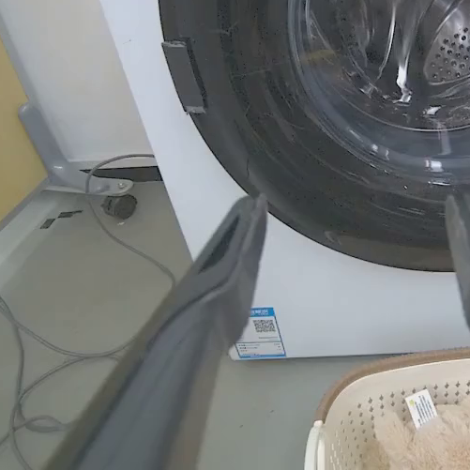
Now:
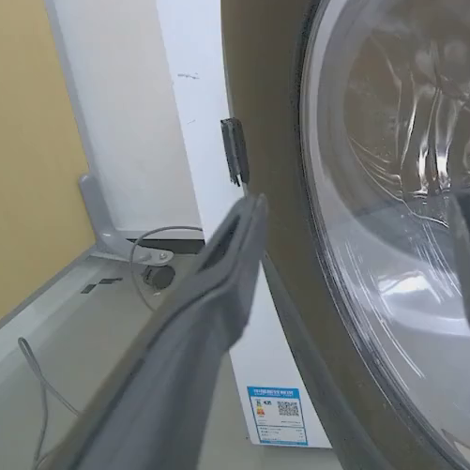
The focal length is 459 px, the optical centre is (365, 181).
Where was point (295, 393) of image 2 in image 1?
[271, 311]
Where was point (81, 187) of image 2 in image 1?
[21, 118]
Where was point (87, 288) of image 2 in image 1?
[46, 223]
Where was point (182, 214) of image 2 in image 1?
[133, 140]
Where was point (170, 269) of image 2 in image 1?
[131, 198]
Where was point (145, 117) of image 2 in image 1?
[81, 38]
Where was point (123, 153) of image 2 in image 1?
[61, 79]
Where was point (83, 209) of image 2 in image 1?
[27, 143]
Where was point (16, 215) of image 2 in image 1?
out of view
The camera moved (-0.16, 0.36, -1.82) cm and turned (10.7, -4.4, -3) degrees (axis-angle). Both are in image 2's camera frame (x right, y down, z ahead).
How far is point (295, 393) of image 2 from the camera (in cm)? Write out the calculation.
Match in image 1: (271, 311)
Lens distortion: small
Without the rotation = (271, 311) rotated by (-10.7, 4.4, 3) degrees = (292, 403)
Parallax in y = 403 − 393 = 10 px
Pixels from centre = 403 − 181 = 222 px
Depth = (focal length × move down − pixels from centre × move ahead) ÷ parallax = (459 × 0.36 − 222 × (-1.82)) ÷ 10 = (165.24 − (-404.04)) ÷ 10 = 569.28 ÷ 10 = 56.9 cm
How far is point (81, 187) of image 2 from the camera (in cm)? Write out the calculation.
Match in image 1: (21, 118)
Lens distortion: too large to triangulate
Depth by eye ≈ 101.9 cm
